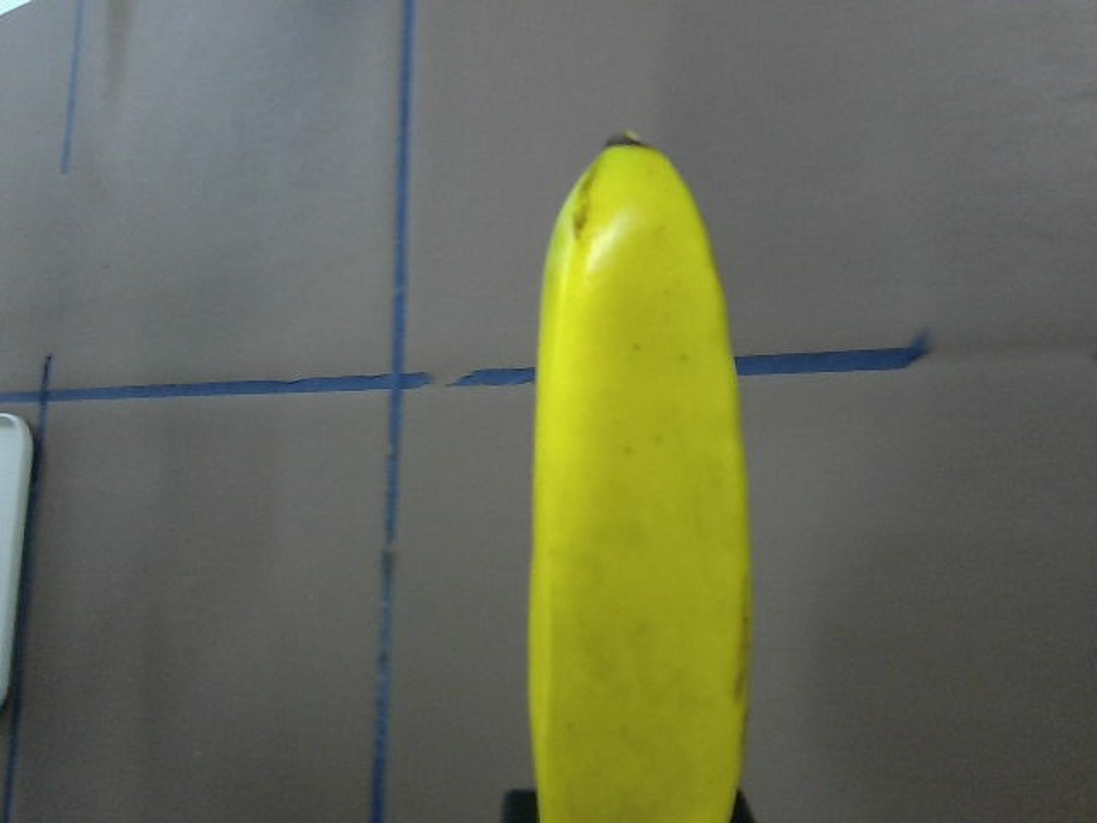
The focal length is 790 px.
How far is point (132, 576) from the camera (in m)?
0.621
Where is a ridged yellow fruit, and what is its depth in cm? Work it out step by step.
Pixel: (641, 556)
Endpoints: (535, 480), (744, 480)
Apparent size = 744 - 535 = 209 px
Actual size ≈ 3.3 cm
Distance from the camera = focal length * actual size / apparent size = 790 * 3.3 / 209 = 12.5 cm
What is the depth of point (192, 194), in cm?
63.4
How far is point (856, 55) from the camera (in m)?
0.396
